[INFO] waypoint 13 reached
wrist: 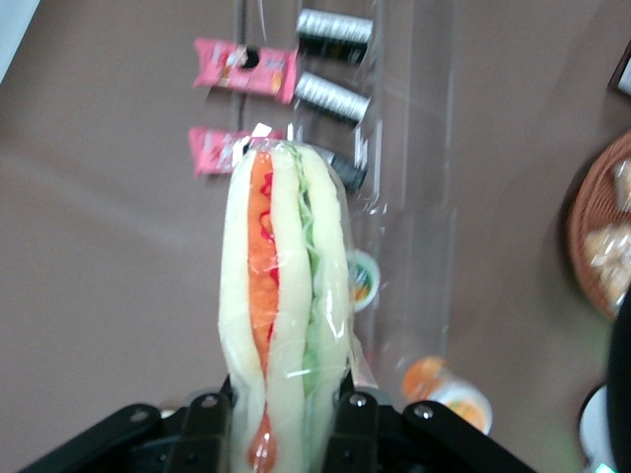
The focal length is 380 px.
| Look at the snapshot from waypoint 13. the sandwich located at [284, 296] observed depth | 13.1 cm. |
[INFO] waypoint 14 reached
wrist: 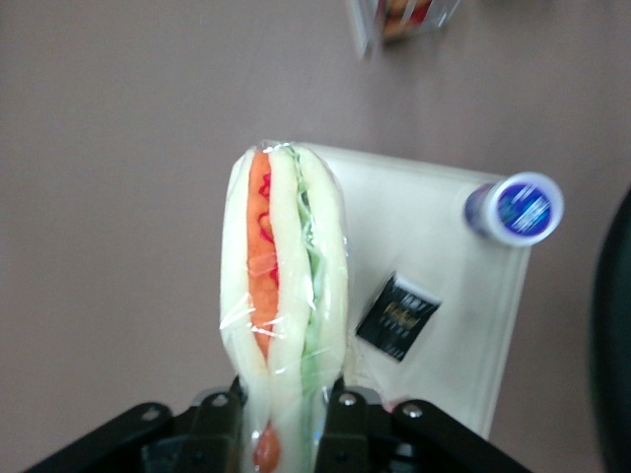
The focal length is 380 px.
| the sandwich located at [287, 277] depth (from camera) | 14.1 cm. |
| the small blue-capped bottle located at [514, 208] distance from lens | 29.6 cm. |
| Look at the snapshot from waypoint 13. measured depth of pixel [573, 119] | 53.4 cm. |
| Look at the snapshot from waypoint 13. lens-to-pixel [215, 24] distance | 50.8 cm. |
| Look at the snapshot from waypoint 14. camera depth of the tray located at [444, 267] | 38.5 cm. |
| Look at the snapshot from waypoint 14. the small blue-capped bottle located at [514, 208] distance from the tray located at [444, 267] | 10.7 cm. |
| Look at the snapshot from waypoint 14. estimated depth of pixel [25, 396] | 44.0 cm. |
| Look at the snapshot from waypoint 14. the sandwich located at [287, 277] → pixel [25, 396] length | 47.9 cm. |
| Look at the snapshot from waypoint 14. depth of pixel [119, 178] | 41.3 cm. |
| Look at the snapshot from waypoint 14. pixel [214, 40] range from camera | 39.3 cm. |
